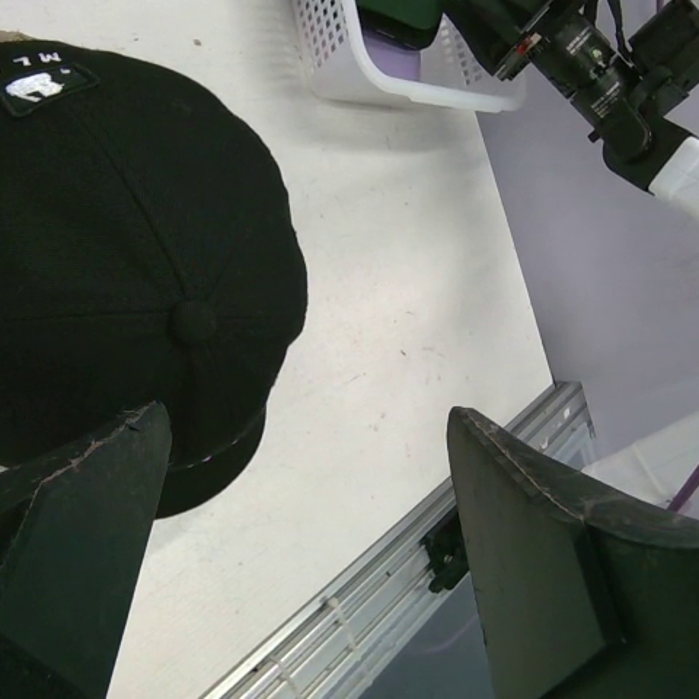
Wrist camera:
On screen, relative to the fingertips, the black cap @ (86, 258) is higher.
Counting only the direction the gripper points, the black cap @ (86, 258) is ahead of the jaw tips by 2.2 in.
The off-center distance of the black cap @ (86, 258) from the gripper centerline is 2.8 in to the left.
